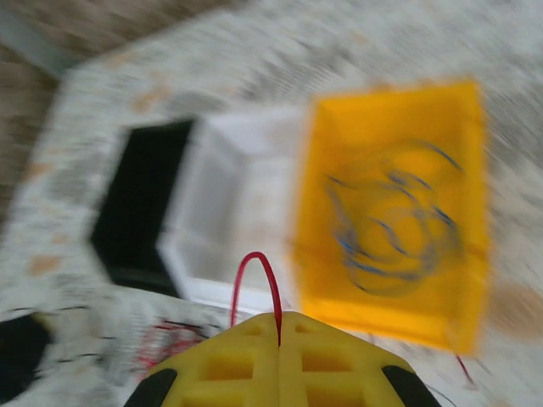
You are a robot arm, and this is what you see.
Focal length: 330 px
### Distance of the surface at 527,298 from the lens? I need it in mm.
229 mm

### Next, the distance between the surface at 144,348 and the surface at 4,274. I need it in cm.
36.4 cm

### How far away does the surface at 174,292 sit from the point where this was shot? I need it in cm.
33.1 cm

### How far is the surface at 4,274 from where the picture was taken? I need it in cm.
55.0 cm

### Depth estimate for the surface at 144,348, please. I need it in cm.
36.3 cm

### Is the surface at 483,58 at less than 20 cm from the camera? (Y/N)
N

